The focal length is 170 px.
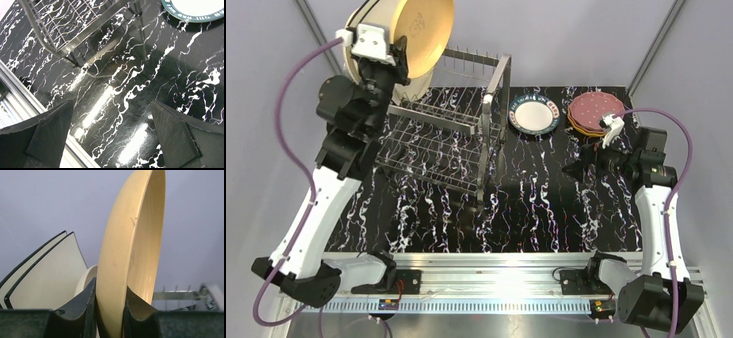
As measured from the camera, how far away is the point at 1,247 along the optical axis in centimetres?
52.3

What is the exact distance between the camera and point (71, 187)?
1.611 feet

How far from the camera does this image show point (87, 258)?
0.602 metres

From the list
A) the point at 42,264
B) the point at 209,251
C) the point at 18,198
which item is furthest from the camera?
the point at 209,251

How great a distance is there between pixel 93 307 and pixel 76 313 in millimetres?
19

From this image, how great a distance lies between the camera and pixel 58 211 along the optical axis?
511 millimetres

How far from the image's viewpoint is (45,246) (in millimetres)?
288

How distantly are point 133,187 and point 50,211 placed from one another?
0.463 metres

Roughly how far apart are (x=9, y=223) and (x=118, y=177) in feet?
1.179

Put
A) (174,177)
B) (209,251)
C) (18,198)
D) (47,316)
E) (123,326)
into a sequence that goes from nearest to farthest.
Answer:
(47,316)
(123,326)
(18,198)
(174,177)
(209,251)

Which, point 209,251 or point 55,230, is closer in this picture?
point 55,230

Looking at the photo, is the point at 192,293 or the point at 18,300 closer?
the point at 18,300

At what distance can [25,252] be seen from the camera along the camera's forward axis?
1.787ft

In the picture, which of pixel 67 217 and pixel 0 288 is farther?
pixel 67 217

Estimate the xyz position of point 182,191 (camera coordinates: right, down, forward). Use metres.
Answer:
(0.239, -0.212, 0.562)

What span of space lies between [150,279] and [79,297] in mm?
163

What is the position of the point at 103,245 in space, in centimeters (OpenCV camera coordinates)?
(-0.5, -0.5, 9.6)

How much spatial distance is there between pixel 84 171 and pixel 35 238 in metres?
0.257

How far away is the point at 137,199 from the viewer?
9.2 cm

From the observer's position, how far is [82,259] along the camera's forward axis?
0.375 metres

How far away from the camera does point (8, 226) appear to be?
50.1 cm

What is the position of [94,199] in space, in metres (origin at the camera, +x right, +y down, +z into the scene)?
(-0.055, -0.169, 0.516)
